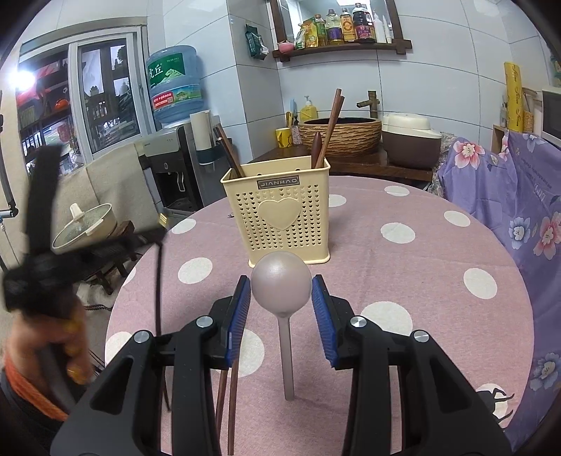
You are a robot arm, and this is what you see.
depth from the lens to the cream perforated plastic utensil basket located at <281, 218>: 29 cm
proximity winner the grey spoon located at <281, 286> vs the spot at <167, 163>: the grey spoon located at <281, 286>
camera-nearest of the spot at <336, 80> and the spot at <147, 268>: the spot at <147, 268>
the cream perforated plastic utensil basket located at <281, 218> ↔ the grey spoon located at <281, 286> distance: 18 cm
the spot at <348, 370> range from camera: 18 cm
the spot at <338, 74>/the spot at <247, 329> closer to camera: the spot at <247, 329>
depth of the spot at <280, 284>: 12 cm
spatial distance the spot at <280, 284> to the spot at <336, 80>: 122 cm
